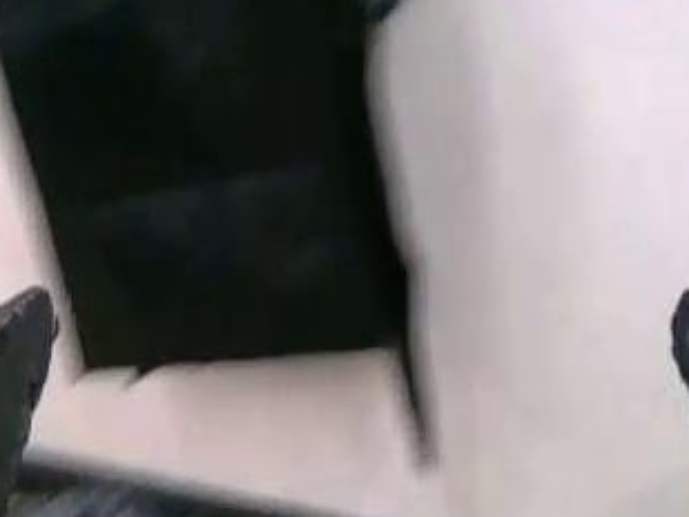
Q1. In this picture, how far from the camera is the spot at (551,286)? Give it in inches. Digits only.
A1. 18.4

Q2. Give me the depth of the spot at (295,232). Give it in inches. Digits only.
A2. 18.1

Q3. How far does the spot at (476,411) lie from the point of view of this shot? Give it in inches. Digits only.
A3. 20.7

Q4. Quick one: depth of the spot at (453,437)? Give it in inches. Digits only.
A4. 21.3

Q5. What's nearer the camera in this picture, the spot at (244,446) or the spot at (580,348)?
A5. spot at (580,348)

Q6. Work out how far the spot at (130,359) is from the camera's viewpoint. Give it in inches. Digits only.
A6. 19.2

Q7. Between the spot at (295,232) and the spot at (476,411), how far is it? Give it in inches. Digits only.
A7. 6.7

